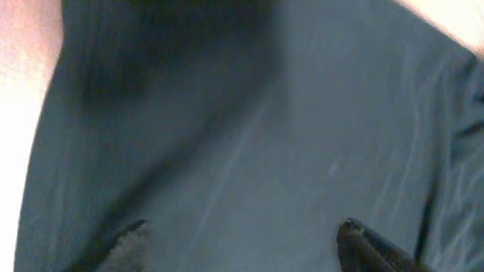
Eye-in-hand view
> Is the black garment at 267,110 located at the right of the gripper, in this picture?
yep
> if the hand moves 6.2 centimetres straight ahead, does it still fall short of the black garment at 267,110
yep
